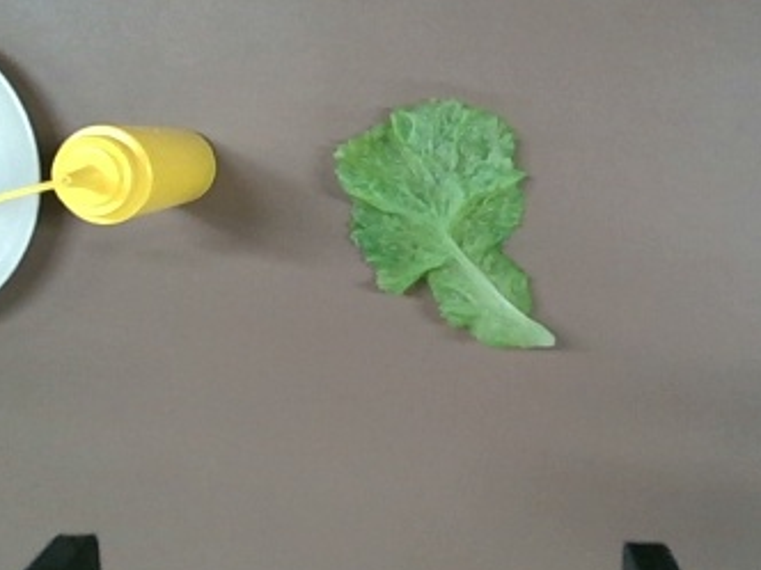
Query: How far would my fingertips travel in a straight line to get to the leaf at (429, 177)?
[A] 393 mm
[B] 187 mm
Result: A
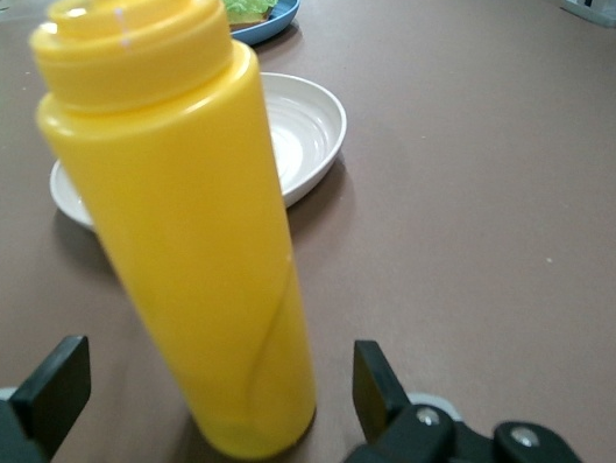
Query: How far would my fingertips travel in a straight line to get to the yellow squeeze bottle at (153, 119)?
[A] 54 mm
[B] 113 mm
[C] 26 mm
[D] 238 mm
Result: B
